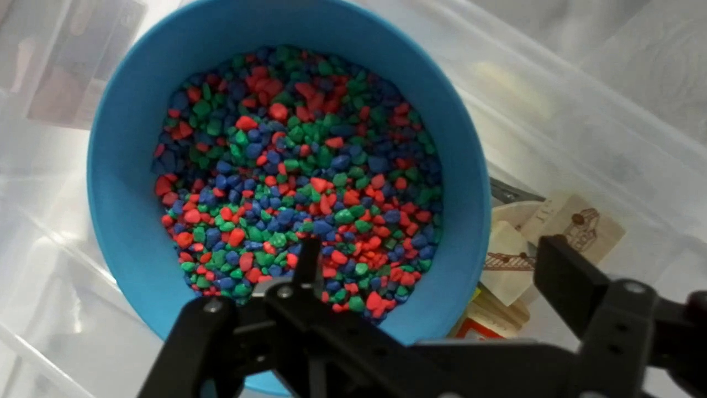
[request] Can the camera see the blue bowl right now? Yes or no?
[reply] yes
